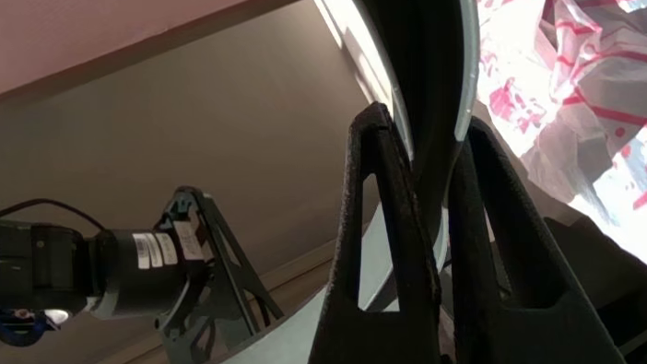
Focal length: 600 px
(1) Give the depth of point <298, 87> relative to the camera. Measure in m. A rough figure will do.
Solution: 1.4 m
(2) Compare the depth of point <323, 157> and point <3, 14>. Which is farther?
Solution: Point <323, 157>
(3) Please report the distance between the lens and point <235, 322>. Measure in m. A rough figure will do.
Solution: 0.5 m
